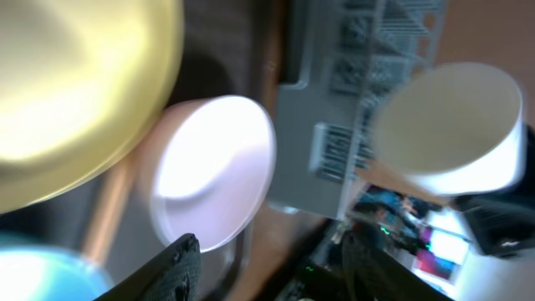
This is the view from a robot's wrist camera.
Q: To center the yellow plate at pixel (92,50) on the gripper's axis, what sideways and vertical motion is required? No need to be exact. Tell me briefly.
A: The move is 10 centimeters left and 6 centimeters up.
Q: What advance is still needed to bring the fingertips level with the yellow plate? No need to be exact. Tell me briefly.
A: Approx. 9 centimeters.
